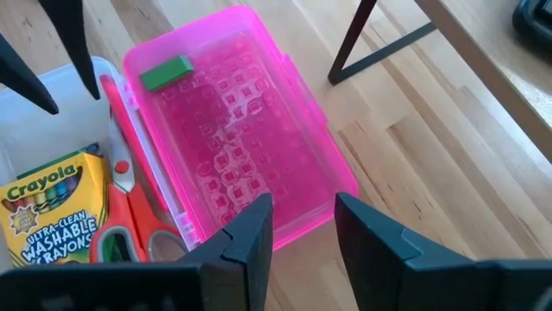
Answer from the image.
Were the green eraser seen at (177, 67) moved across to the gripper's other side, would it appear left of the gripper in the image?
no
If this photo were rotated 90 degrees clockwise, would the yellow-green crayon box seen at (54, 201) end up nearer the top or bottom?
top
